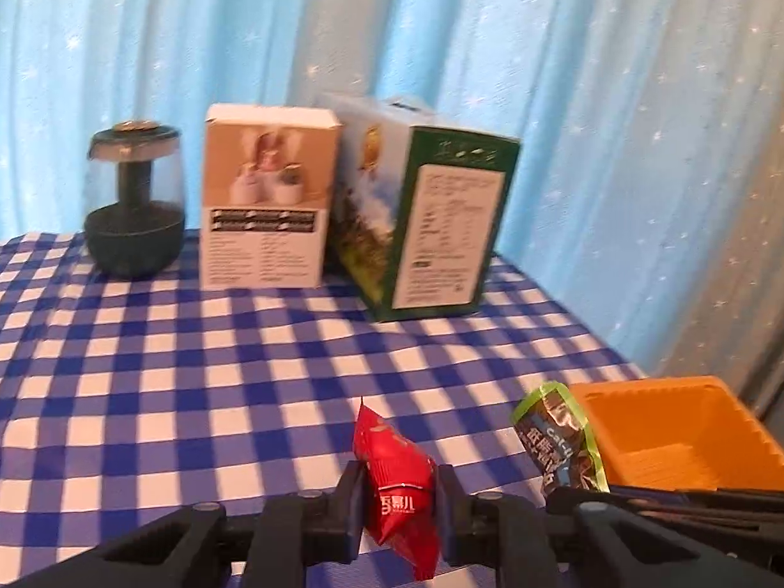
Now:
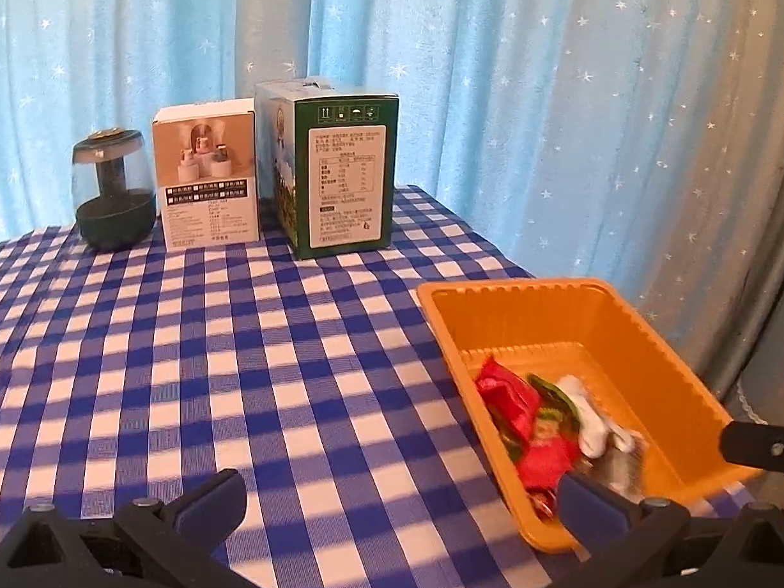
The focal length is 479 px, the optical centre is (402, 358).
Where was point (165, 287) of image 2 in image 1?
[210, 343]
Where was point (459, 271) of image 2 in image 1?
[558, 351]
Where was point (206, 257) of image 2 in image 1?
[258, 305]
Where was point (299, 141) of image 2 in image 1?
[409, 177]
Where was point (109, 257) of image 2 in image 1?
[125, 288]
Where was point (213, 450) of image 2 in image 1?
out of view
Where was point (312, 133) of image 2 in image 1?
[424, 170]
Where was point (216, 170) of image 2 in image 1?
[281, 194]
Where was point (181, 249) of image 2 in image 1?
[221, 288]
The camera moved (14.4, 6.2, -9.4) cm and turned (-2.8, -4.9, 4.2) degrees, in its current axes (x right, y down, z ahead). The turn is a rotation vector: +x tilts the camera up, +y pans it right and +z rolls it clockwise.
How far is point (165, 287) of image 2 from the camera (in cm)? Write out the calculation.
In image 1: (210, 343)
Lens distortion: too large to triangulate
Estimated depth ≈ 52.3 cm
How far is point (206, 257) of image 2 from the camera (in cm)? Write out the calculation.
In image 1: (258, 305)
Lens distortion: too large to triangulate
Estimated depth ≈ 58.1 cm
